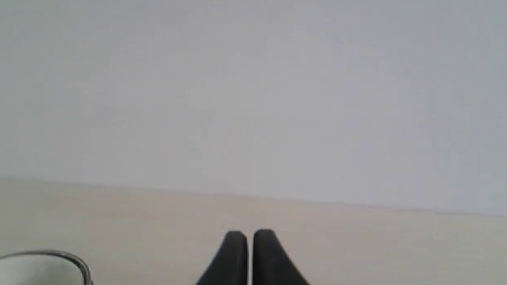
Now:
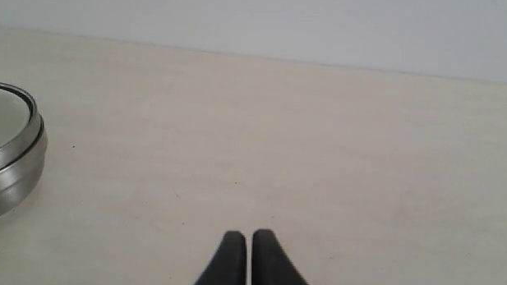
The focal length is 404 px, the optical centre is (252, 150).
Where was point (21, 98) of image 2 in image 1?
[78, 267]
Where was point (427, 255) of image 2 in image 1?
out of view
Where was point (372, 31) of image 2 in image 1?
[389, 176]
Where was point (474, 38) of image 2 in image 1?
[487, 179]
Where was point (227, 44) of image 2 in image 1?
[255, 191]
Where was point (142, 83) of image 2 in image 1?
[179, 234]
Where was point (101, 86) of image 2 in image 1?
[142, 240]
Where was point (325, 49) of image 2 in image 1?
[347, 193]
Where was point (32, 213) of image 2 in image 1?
out of view
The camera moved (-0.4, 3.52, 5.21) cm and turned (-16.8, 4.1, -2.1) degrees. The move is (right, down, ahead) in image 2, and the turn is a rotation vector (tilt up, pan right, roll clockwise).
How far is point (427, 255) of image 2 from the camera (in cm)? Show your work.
Same point in image 1: out of view, so can't triangulate
Depth ≈ 35.4 cm
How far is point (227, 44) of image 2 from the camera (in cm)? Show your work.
Same point in image 1: (255, 191)
Lens distortion: small
Corrected for the turn = (255, 191) rotated by (16.8, -4.1, 2.1) degrees = (226, 71)
Disparity in y = 71 - 44 = 27 px
Pixels from centre = 71 - 150 = -79 px
Depth = (focal length · move down - pixels from centre · move ahead) / disparity = (404 · 3.52 - (-79) · 5.21) / 27 = (1422.08 - (-411.59)) / 27 = 1833.67 / 27 = 67.9 cm
